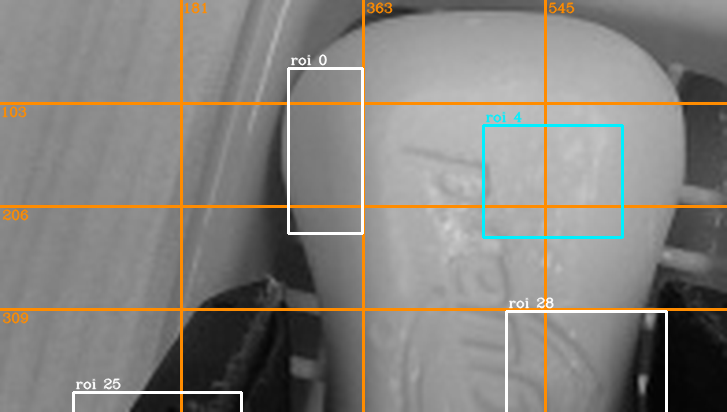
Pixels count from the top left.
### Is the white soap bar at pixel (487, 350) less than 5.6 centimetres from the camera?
No.

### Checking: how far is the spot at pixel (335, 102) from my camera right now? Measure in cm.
8

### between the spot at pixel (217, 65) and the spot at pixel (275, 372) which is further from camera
spot at pixel (217, 65)

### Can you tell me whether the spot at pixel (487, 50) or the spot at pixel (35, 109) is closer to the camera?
spot at pixel (487, 50)

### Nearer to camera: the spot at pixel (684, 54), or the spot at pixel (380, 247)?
spot at pixel (380, 247)

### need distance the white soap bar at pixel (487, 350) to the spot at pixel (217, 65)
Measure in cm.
9

